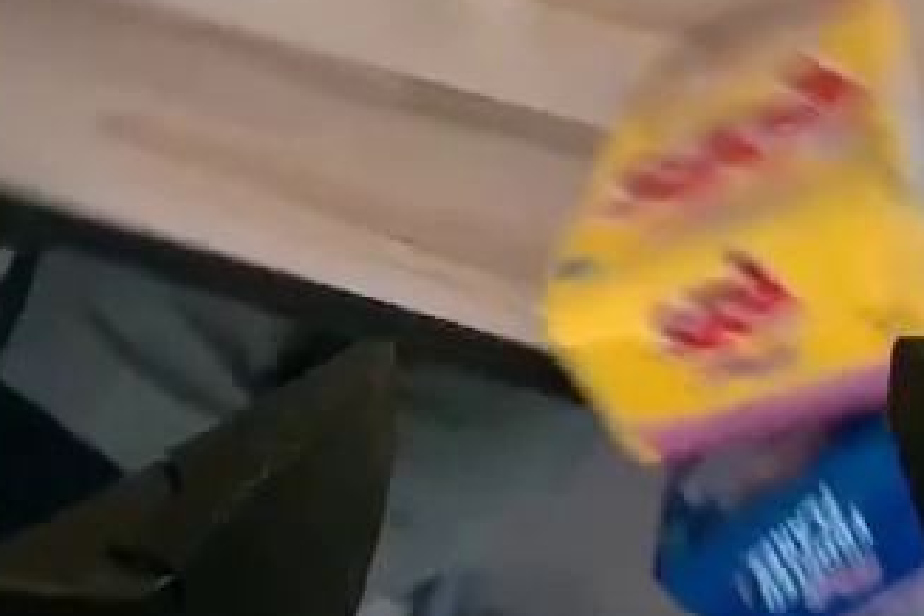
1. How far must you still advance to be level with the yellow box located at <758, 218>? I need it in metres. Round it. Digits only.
0.05
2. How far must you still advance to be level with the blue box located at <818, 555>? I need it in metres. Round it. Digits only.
0.05
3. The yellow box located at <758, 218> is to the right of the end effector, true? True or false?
true
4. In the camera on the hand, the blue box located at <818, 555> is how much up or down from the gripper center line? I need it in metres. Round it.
down: 0.07
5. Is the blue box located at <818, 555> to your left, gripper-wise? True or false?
false
